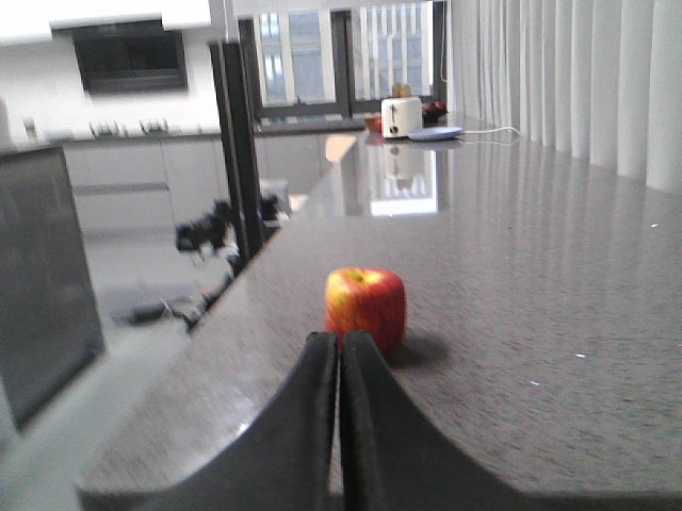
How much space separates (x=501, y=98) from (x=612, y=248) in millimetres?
1885

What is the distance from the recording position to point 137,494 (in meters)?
0.296

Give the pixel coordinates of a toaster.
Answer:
[402,116]

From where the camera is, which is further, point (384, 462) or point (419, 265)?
point (419, 265)

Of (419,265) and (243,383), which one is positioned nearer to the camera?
(243,383)

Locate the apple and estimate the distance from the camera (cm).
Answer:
[364, 305], 39.0 cm

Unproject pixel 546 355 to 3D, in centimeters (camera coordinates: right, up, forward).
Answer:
(15.7, -8.9, 40.2)

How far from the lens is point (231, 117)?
2.119m

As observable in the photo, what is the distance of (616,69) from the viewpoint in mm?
1150

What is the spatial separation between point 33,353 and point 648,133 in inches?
83.46

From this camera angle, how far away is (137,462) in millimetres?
319

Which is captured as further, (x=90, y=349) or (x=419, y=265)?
(x=90, y=349)

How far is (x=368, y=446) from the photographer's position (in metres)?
0.076

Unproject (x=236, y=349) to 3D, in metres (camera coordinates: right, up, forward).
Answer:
(-0.089, -0.096, 0.454)

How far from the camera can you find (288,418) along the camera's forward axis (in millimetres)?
84

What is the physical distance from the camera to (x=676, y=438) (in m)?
0.300

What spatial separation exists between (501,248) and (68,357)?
212.9 centimetres

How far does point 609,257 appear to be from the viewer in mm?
609

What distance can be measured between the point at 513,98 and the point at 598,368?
6.494ft
